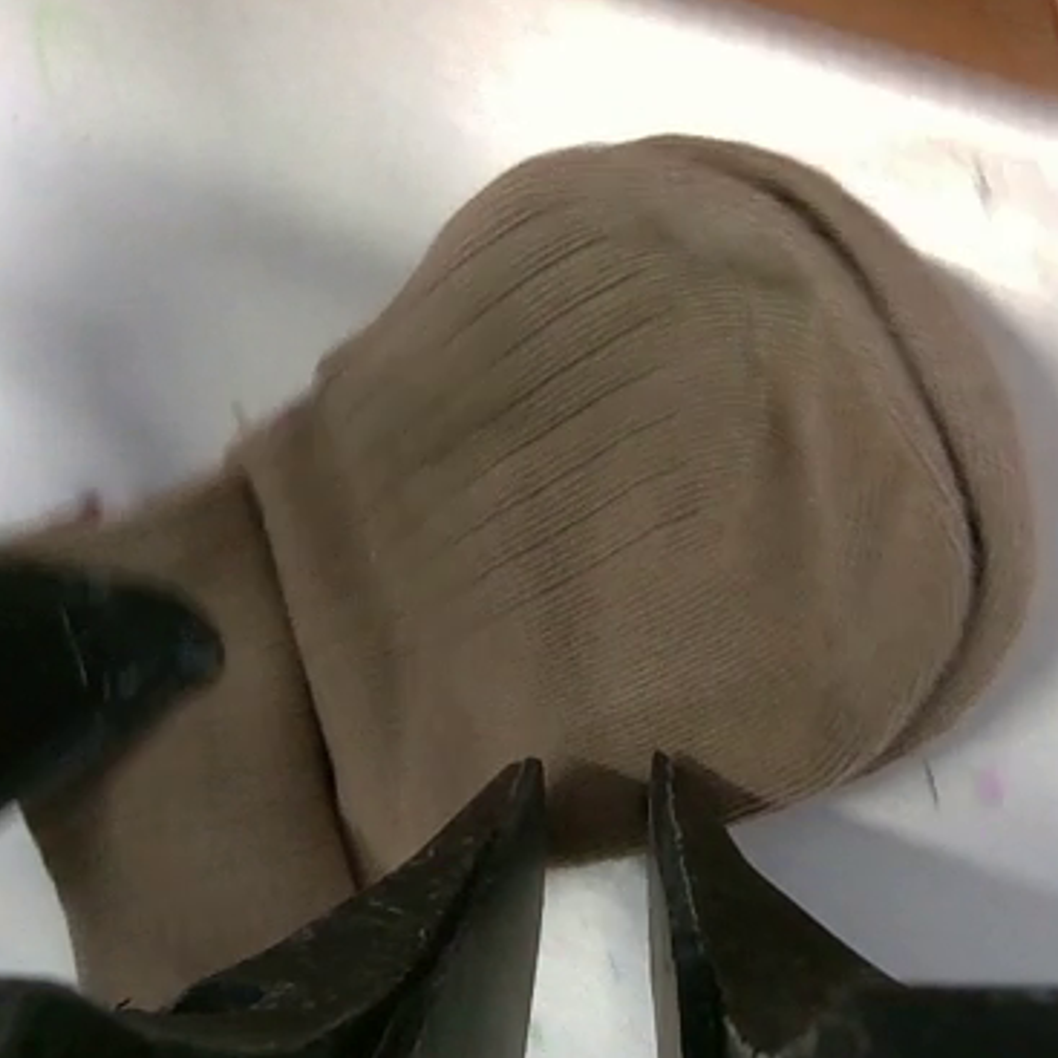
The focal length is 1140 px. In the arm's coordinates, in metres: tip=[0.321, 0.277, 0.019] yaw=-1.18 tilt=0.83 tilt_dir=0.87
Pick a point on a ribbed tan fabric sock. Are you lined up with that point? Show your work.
Ribbed tan fabric sock: at (658, 474)
Going straight down, the gripper lands at: (594, 795)
Offset right in the image ≈ 0.013 m
Offset up in the image ≈ 0.041 m
Image right, in the arm's axes = (cos(yaw), sin(yaw)) = (cos(-1.18), sin(-1.18)) = (0.381, -0.925)
Image up, in the arm's axes = (-sin(yaw), cos(yaw)) = (0.925, 0.381)
Move = offset right × image right + offset up × image up = 0.013 × (0.381, -0.925) + 0.041 × (0.925, 0.381) = (0.043, 0.004) m
Goal = tip + move = (0.321, 0.277) + (0.043, 0.004) = (0.364, 0.281) m
Distance to move = √(0.043² + 0.004²) = 0.043 m
Lined up (within 0.02 m)? 0.043 ≥ 0.02, so no
